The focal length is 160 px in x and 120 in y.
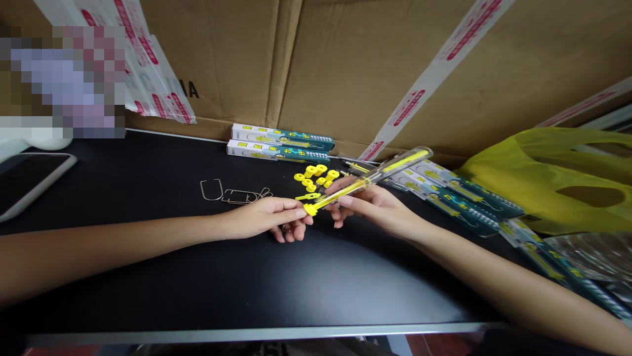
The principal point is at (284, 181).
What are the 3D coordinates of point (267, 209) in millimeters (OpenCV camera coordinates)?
(-21, 45, 198)

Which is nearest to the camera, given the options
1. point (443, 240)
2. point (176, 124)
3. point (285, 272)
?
point (443, 240)

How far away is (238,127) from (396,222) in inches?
13.25

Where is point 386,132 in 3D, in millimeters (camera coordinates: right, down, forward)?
(229, -145, 359)

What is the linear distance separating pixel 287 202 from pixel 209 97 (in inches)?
11.48

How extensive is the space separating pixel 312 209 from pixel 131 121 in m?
0.438

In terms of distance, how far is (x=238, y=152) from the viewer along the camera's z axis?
34.0 centimetres

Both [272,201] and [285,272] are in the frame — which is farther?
[285,272]

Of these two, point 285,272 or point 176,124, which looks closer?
point 285,272

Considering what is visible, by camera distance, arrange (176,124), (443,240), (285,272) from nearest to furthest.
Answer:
(443,240), (285,272), (176,124)

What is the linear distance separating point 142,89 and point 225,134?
160 millimetres

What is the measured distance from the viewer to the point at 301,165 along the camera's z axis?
365 mm

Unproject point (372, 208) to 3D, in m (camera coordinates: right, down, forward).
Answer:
(0.098, 0.039, 0.178)

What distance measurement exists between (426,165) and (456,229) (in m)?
0.183

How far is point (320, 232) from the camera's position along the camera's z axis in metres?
0.251

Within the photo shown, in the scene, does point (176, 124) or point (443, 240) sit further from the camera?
point (176, 124)

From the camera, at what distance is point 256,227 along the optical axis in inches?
7.14

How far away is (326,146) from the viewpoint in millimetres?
363

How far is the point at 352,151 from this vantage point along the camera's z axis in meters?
0.410

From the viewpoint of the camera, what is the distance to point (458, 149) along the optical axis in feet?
1.305

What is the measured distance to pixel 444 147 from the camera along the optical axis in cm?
39.2

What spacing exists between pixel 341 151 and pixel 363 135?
6.7cm

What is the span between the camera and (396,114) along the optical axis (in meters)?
0.322
